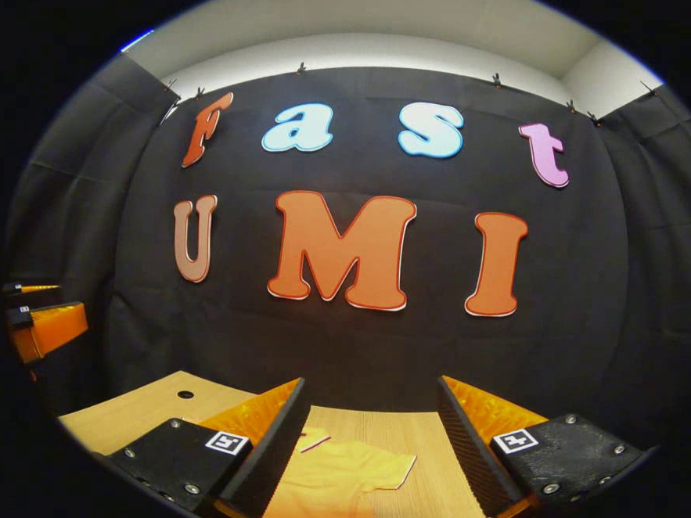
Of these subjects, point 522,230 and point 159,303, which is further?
point 159,303

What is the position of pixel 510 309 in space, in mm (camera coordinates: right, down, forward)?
(430, 147, 541)

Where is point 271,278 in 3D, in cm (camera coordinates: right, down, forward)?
(-19.3, 5.7, 63.6)

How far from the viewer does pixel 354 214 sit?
24.02 inches

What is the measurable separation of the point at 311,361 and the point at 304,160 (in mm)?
622

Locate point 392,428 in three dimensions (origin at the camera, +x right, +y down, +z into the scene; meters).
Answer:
(0.109, 0.491, 0.496)

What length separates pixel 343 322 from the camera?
60.4cm

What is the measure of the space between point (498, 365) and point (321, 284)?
55.3 cm

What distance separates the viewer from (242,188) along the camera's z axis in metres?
0.671

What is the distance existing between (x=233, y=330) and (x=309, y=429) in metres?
0.376

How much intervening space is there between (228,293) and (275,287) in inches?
6.29

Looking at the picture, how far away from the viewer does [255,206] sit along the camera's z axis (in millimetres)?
657

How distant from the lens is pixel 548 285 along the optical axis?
0.526 metres

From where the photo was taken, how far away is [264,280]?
0.641 metres

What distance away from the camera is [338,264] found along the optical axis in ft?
1.984

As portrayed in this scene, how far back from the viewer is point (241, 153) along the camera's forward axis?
685 mm

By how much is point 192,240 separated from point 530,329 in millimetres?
1048

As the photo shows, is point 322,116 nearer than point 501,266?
No

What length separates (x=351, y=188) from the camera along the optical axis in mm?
617

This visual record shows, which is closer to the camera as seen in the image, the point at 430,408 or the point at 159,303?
the point at 430,408

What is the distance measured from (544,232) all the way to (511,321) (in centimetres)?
30.2
